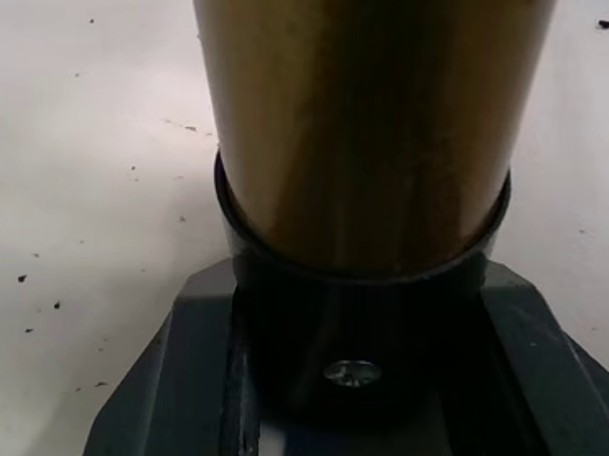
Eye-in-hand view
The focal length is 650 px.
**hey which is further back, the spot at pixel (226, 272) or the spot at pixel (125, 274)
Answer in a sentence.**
Between the spot at pixel (226, 272) and the spot at pixel (125, 274), the object deeper in the scene is the spot at pixel (125, 274).

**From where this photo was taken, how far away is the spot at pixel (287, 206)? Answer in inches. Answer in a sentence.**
Along the camera's viewing axis, the spot at pixel (287, 206) is 2.4 inches out.

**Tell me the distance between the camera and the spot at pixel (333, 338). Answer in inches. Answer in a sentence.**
The spot at pixel (333, 338) has a depth from the camera of 2.8 inches.

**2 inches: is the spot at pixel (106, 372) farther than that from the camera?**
yes

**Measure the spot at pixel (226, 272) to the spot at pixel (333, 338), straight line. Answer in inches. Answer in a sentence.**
distance from the spot at pixel (226, 272) to the spot at pixel (333, 338) is roughly 0.8 inches

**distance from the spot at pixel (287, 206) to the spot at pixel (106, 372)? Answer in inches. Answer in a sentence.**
In the real scene, the spot at pixel (287, 206) and the spot at pixel (106, 372) are separated by 2.0 inches, point to point.

